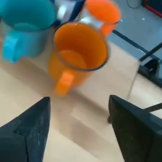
In my own camera frame, to point at the teal mug seen at (x=25, y=25) I have to go up.
The horizontal offset in the image from the tool tip to the teal mug seen at (x=25, y=25) is 10 cm left.
The distance separating the orange mug seen at (x=77, y=54) from the fingertips is 23 cm.
The teal mug seen at (x=25, y=25) has a depth from the camera of 33 cm.
